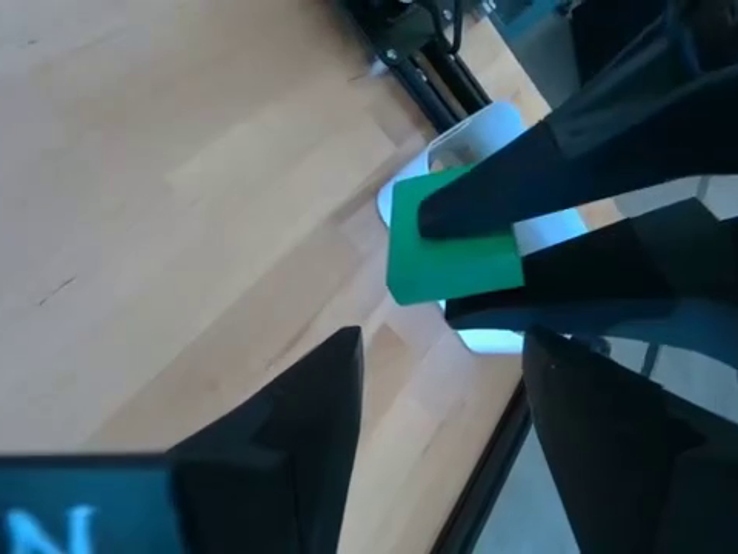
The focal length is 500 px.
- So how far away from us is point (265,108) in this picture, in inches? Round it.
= 16
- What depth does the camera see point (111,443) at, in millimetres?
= 294
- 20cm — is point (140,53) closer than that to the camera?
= Nope.
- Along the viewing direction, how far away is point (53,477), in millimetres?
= 36
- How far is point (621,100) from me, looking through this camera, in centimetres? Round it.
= 11
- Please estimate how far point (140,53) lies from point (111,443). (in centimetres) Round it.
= 26
